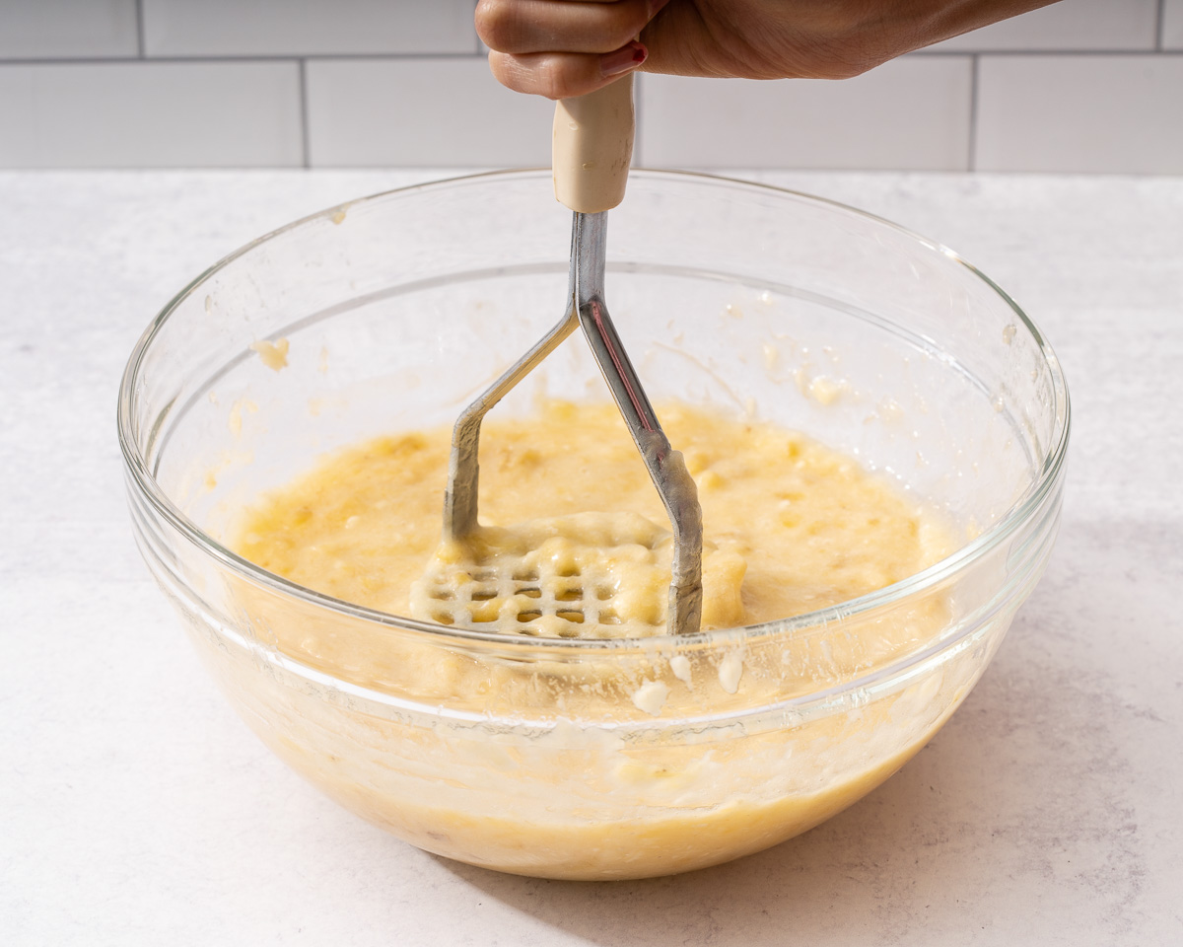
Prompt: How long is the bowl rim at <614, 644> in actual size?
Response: It's 24.4 centimeters long.

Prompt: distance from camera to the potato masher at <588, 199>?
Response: Around 53.9 centimeters.

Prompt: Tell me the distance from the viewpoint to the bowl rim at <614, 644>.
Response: Estimated at 48.7 centimeters.

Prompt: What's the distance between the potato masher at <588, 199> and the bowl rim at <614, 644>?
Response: Roughly 12.7 centimeters.

